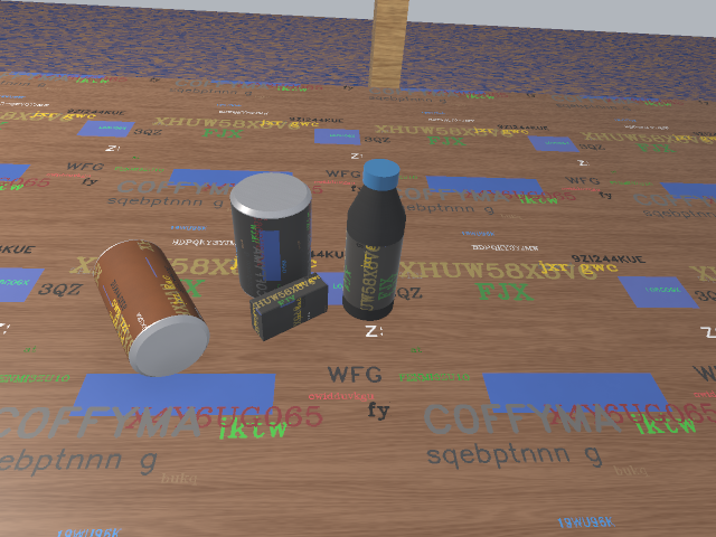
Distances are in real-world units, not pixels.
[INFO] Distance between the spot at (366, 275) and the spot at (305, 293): 59 millimetres
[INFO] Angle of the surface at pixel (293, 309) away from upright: 0 degrees
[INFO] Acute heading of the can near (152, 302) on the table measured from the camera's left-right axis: 56 degrees
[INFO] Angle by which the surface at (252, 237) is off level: 90 degrees
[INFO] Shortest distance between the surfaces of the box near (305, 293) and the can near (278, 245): 9 millimetres
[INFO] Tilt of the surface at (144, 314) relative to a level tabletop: 20 degrees
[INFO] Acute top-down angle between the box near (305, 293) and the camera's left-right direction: 37 degrees
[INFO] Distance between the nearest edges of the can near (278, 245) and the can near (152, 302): 57 millimetres
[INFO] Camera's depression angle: 40 degrees
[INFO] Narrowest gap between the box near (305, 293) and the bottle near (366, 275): 17 millimetres
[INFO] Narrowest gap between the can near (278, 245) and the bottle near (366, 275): 37 millimetres
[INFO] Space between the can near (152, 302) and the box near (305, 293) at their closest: 44 millimetres
